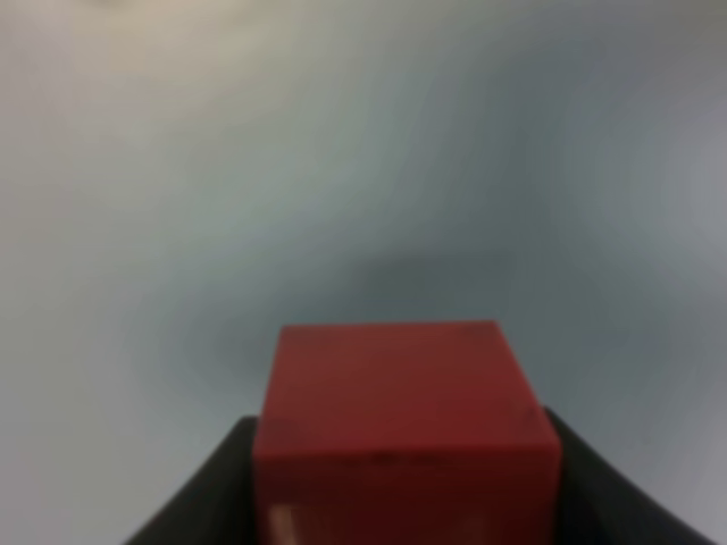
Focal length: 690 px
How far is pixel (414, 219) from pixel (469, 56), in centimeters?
around 4.4 centimeters
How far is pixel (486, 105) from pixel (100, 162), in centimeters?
around 10.0 centimeters
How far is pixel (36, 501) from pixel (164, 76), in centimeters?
around 13.1 centimeters
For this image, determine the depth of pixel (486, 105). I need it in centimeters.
around 18.0 centimeters
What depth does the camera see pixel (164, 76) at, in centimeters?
around 17.2 centimeters
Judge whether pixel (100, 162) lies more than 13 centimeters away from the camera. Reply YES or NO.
YES
